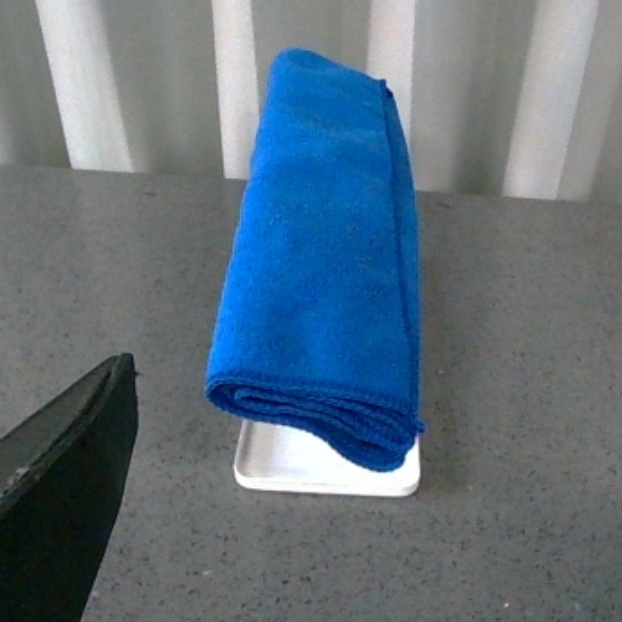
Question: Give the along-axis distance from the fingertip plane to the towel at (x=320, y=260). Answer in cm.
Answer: ~22.0 cm.

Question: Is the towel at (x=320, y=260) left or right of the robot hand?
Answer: Left.

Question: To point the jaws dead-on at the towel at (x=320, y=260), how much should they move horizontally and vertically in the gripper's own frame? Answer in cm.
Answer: 2.7 cm to the left, 11.7 cm down.

